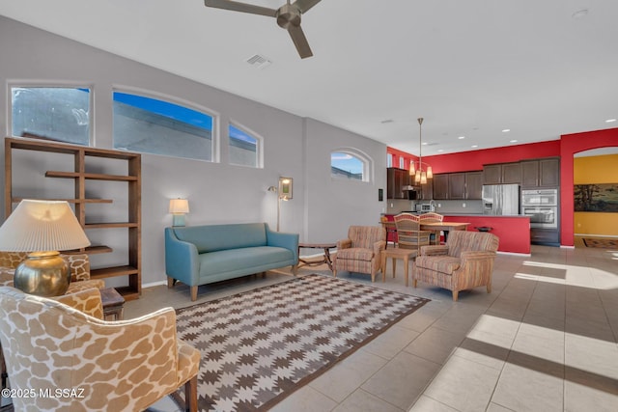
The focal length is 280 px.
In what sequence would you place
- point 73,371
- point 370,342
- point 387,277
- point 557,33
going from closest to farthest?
point 73,371 < point 370,342 < point 557,33 < point 387,277

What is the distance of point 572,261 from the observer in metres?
5.67

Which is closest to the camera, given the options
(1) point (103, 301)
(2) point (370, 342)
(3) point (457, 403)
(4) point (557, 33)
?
(3) point (457, 403)

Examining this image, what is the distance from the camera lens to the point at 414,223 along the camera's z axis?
4801 millimetres

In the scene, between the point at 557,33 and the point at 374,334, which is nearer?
the point at 374,334

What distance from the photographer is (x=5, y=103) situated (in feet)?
9.84

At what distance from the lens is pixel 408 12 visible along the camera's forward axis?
2773mm

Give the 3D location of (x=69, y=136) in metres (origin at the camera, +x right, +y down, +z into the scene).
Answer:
(-2.98, -0.86, 3.46)

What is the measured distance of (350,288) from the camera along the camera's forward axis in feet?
12.8

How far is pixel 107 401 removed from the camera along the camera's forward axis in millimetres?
1106

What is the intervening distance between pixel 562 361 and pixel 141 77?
552 cm

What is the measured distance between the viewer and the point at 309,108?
5.62m

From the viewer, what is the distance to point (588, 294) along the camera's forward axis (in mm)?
3625

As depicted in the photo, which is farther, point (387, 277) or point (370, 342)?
point (387, 277)

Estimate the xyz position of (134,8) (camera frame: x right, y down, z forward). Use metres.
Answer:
(-1.74, -1.98, 2.78)

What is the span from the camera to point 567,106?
532 cm

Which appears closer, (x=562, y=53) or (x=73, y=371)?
(x=73, y=371)

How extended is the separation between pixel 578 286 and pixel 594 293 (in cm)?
38

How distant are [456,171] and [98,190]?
10128 millimetres

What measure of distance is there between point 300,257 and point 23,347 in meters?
5.24

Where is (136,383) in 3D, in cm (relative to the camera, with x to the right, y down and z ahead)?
(-73, 75, 117)

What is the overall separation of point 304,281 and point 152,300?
2.06 m

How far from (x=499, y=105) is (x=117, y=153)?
640cm
